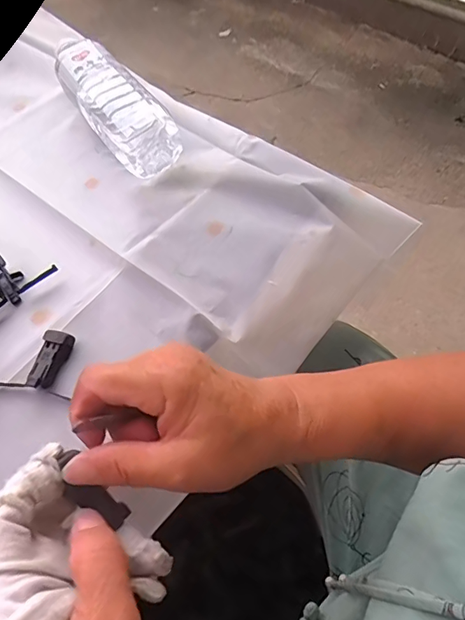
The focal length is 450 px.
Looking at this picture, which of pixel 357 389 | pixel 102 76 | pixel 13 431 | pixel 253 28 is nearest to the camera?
pixel 357 389

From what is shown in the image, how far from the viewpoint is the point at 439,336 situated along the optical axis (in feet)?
3.034

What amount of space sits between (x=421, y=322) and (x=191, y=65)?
1147 millimetres

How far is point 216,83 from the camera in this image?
4.830ft

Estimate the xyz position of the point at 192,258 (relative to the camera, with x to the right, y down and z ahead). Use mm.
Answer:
(-35, -45, 395)

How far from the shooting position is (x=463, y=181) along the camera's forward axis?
118.7 cm

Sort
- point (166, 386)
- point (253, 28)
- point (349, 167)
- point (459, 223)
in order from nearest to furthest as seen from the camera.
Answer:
point (166, 386), point (459, 223), point (349, 167), point (253, 28)

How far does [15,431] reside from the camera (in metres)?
0.323

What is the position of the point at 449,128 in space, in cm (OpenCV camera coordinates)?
(62.8, -52.7, 130.6)

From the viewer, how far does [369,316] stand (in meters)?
0.938

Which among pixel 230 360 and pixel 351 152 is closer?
pixel 230 360

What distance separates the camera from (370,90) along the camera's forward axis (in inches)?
55.71

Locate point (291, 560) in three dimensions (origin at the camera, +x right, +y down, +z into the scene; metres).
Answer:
(0.061, 0.259, 0.466)

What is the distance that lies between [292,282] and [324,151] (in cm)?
98.6

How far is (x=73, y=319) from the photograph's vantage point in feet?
1.212

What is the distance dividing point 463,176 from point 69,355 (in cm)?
119.0

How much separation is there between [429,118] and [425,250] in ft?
1.792

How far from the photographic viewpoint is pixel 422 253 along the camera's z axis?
1.025m

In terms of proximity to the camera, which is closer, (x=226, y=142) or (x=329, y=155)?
(x=226, y=142)

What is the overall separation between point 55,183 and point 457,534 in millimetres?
429

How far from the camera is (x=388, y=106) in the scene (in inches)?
53.81

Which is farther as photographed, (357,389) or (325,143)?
(325,143)

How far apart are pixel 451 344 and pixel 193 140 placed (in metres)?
0.710
